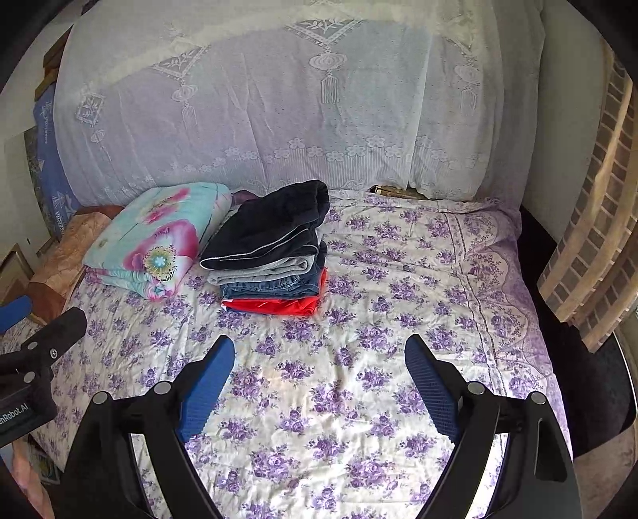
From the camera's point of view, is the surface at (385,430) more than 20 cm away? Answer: Yes
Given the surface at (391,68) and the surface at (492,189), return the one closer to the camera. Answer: Closer: the surface at (391,68)
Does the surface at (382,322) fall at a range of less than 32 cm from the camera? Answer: No
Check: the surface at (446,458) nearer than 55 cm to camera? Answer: Yes
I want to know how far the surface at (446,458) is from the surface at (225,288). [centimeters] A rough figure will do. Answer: About 56 cm, straight-line.
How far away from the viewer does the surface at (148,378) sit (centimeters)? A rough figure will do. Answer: Around 38 cm.
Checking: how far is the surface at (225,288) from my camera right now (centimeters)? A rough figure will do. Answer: 51 cm or so.
